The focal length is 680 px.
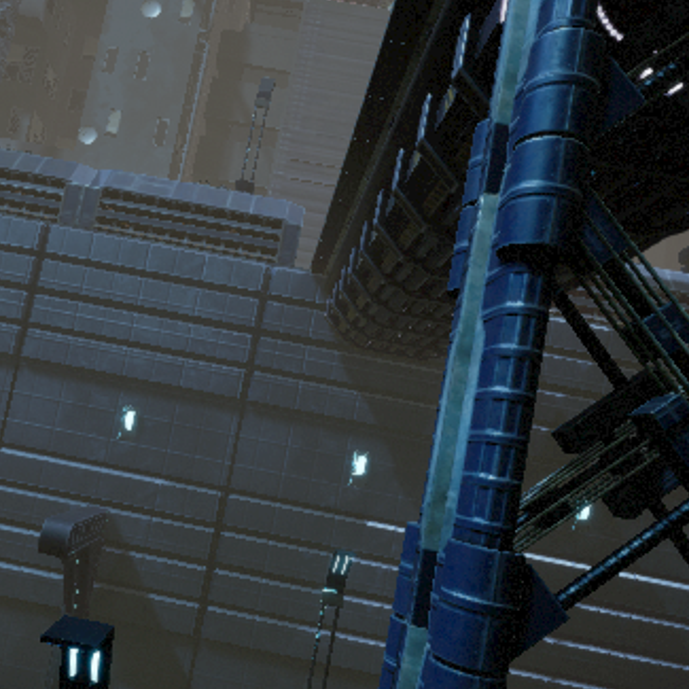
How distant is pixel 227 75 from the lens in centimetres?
3501

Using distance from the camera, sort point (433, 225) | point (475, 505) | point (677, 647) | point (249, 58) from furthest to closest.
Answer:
point (249, 58) > point (677, 647) > point (433, 225) > point (475, 505)

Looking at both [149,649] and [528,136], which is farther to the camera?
[149,649]

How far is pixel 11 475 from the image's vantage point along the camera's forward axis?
52.1 feet

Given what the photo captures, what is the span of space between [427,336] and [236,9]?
3901 centimetres

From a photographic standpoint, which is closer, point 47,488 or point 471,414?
point 471,414

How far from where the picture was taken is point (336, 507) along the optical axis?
1714 cm

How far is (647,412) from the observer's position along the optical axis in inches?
162

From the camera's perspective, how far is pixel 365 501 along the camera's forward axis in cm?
1728

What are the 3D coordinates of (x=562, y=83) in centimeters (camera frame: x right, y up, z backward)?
(120, 146, -424)

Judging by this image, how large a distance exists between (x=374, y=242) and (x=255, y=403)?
7098 mm

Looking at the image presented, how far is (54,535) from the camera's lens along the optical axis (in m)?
12.5

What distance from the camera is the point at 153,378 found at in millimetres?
16815

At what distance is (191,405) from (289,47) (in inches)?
923

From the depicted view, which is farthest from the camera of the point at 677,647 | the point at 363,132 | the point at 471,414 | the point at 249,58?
the point at 249,58

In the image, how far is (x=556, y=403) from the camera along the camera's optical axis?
1817cm

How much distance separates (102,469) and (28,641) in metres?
4.68

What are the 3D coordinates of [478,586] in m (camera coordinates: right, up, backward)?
(0.69, -1.30, -3.70)

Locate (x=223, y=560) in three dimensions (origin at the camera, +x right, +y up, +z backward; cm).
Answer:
(-304, -541, -1631)

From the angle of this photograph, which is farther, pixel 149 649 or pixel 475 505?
pixel 149 649

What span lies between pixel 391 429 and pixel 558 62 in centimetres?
1376

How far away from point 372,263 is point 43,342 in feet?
31.5

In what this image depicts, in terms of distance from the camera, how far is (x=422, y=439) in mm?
17745
